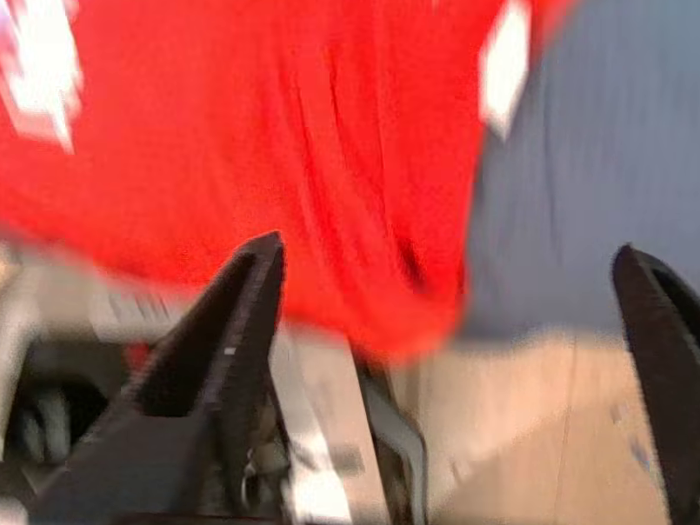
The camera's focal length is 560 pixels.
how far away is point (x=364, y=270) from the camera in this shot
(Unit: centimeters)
Point (x=364, y=270) sits about 23.2 cm away.

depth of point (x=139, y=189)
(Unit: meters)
Point (x=139, y=189) sits about 0.267 m away.

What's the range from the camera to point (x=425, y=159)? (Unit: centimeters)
22.7 cm.

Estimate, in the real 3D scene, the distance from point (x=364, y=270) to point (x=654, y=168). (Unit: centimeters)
Approximately 12.2 cm.

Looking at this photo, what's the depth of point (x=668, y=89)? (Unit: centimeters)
Looks like 20.7 cm.

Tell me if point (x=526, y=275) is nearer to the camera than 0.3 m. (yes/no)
Yes.

